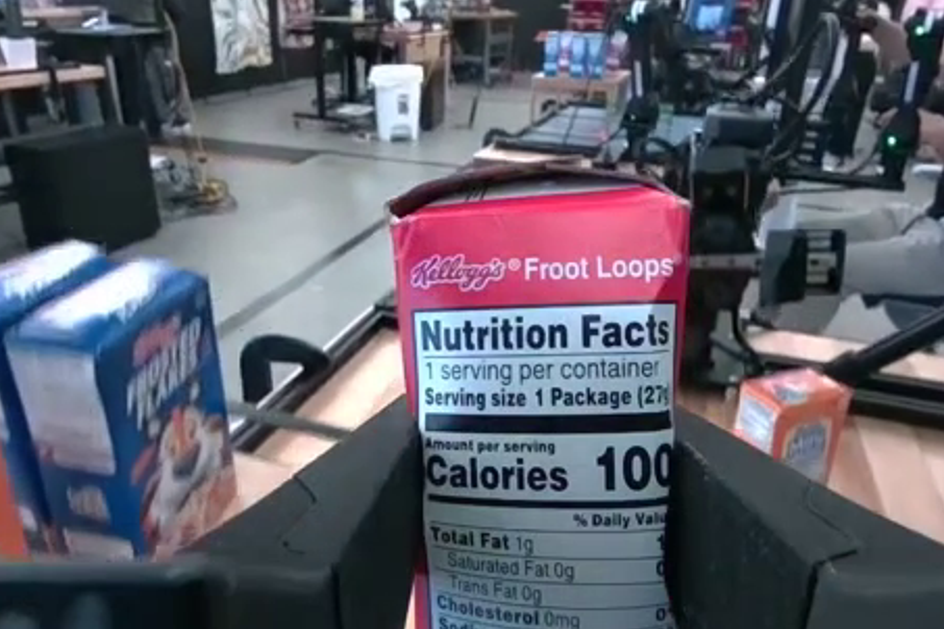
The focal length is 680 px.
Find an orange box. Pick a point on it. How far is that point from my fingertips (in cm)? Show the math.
Where the fingertips would meet: at (539, 427), depth ≈ 11.0 cm
Orange box: at (790, 400), depth ≈ 49.9 cm
Forward = object depth − fingertip depth = 49.9 − 11.0 = 38.9 cm
Right of the fingertips ≈ 22.2 cm
Down from the fingertips ≈ 4.9 cm
Distance = √(forward² + right² + down²) = √(38.9² + 22.2² + 4.9²) = 45.1 cm
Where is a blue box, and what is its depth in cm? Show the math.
Position in the image: (113, 353)
Opposite edges: (33, 436), (221, 389)
Size in pixels = √((221 − 33)² + (436 − 389)²) = 194 px
True size ≈ 7.7 cm
Depth = focal length × true size / size in pixels = 680 × 7.7 / 194 = 27.0 cm
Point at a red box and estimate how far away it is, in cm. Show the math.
Position in the image: (540, 250)
Opposite edges: (419, 423), (669, 421)
Size in pixels = √((669 − 419)² + (423 − 421)²) = 250 px
True size ≈ 3.3 cm
Depth = focal length × true size / size in pixels = 680 × 3.3 / 250 = 9.0 cm
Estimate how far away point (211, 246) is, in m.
3.622
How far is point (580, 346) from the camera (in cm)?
8.7
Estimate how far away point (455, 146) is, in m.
5.892
